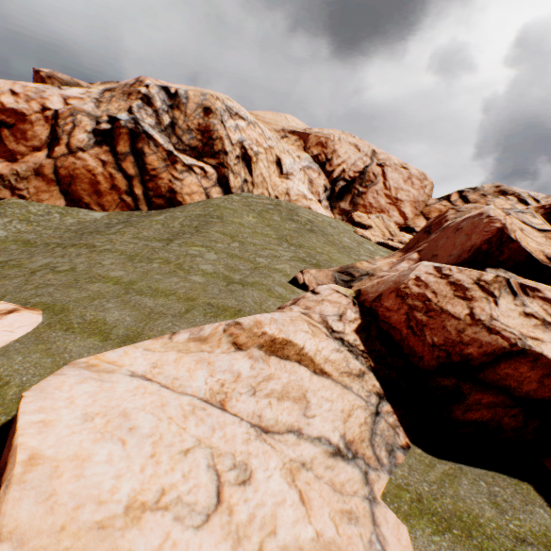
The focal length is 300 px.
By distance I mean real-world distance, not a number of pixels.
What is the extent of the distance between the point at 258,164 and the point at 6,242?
87.3 ft

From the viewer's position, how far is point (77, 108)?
28.7 meters

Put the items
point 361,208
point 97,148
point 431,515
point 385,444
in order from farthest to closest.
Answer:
point 361,208, point 97,148, point 385,444, point 431,515

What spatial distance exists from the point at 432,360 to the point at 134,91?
119 feet

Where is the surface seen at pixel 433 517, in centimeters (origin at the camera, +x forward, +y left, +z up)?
(624, -326, -500)

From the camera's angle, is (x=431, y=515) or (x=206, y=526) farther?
(x=431, y=515)

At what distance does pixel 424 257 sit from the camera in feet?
45.3

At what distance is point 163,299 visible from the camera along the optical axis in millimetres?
11758

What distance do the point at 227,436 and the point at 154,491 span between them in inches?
69.4

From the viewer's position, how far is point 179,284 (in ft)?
43.7

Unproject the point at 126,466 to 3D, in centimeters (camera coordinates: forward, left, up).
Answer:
(480, 240, -308)

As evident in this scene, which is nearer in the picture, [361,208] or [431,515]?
[431,515]

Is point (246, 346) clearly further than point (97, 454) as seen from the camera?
Yes

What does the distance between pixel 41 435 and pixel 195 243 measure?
49.3ft

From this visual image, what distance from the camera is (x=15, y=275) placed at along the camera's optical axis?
1400 centimetres

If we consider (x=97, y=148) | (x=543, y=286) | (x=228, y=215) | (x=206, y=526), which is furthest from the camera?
(x=97, y=148)

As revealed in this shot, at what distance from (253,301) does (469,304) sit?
744 centimetres

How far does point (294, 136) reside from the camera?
172 ft

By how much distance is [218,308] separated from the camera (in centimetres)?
1146

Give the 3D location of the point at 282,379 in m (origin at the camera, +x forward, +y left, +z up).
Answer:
(8.06, -0.19, -2.79)

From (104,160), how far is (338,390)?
100 ft

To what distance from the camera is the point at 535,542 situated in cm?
581

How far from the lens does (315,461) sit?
21.8 ft
